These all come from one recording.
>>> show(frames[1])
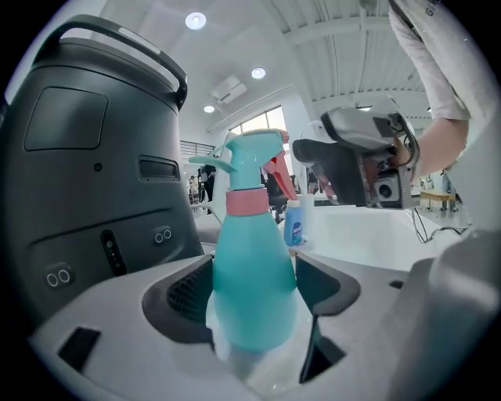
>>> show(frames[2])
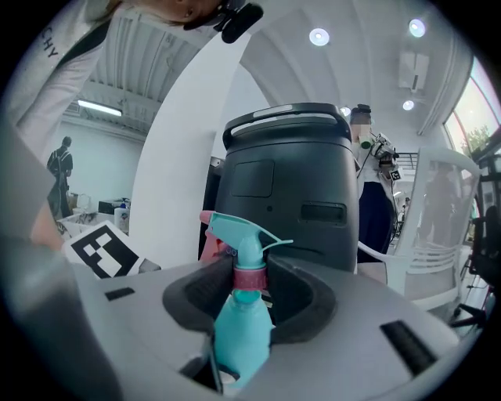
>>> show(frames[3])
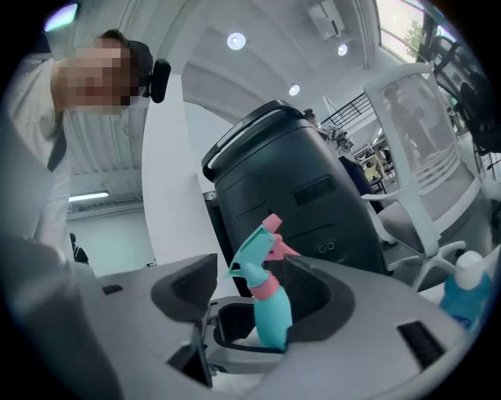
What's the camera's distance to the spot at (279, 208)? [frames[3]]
357 millimetres.
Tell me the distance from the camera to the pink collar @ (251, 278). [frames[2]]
88 millimetres.
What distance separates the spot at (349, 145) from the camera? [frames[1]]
72 millimetres.
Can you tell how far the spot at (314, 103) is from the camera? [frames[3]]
4074 millimetres.
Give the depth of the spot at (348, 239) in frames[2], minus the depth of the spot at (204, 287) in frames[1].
191 millimetres.
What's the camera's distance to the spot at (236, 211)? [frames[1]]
69 millimetres.
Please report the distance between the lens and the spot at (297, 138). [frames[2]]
337 millimetres.
